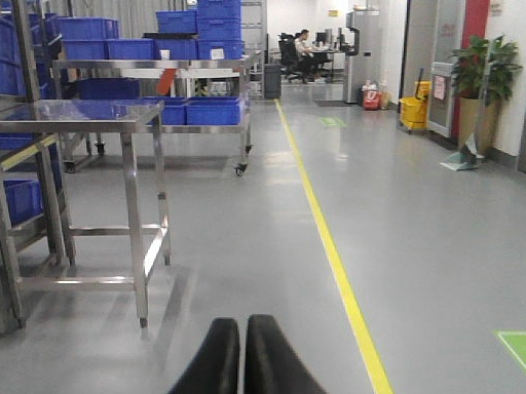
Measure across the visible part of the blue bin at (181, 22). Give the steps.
Actual size ≈ 29.7 cm
Edges: (157, 22), (196, 22)
Size in pixels = 196 − 157 = 39 px
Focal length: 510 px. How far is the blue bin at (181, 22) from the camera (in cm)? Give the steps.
Distance = focal length × actual size / size in pixels = 510 × 29.7 / 39 = 388.4 cm
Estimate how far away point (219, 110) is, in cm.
394.0
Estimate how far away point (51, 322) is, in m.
1.942
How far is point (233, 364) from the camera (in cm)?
9.3
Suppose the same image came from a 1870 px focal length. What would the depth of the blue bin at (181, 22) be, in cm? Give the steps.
Distance = focal length × actual size / size in pixels = 1870 × 29.7 / 39 = 1424.1 cm
